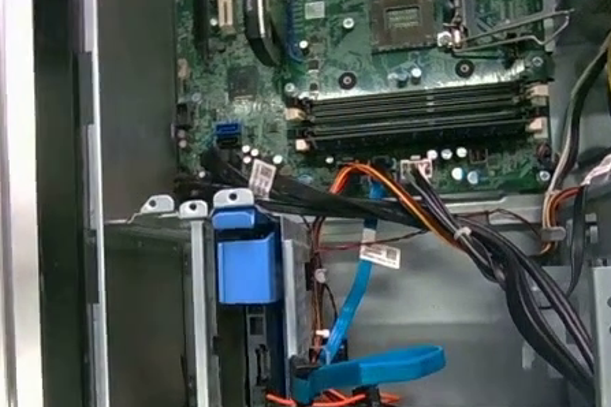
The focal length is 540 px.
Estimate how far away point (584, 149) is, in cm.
34.1
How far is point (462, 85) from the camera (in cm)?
34.4
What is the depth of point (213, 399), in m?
0.235
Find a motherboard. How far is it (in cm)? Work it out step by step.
Location: (341, 41)
Edge pixels: (178, 56), (550, 56)
Span in the image = 550 − 178 = 372 px
Actual span ≈ 24.8 cm
Depth = focal length × actual span / span in the image = 540 × 24.8 / 372 = 36.0 cm
